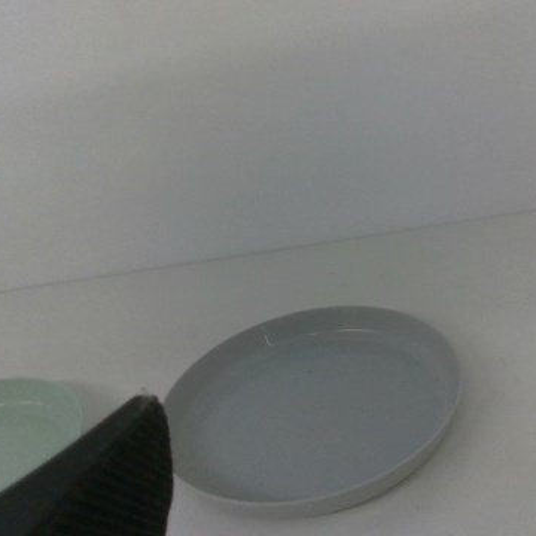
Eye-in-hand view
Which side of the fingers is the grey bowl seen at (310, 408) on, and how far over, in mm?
left 25 mm
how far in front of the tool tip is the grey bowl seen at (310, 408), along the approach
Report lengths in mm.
approx. 262 mm
